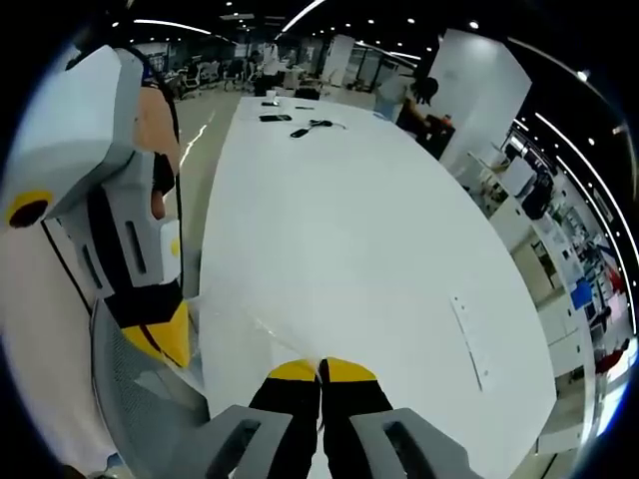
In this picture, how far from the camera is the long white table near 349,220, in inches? 21.6in
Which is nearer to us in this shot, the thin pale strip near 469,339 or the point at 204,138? the thin pale strip near 469,339
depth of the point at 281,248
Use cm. 44.7cm
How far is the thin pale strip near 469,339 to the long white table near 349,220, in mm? 454mm
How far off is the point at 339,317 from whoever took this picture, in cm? 38.6cm
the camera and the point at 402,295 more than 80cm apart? no
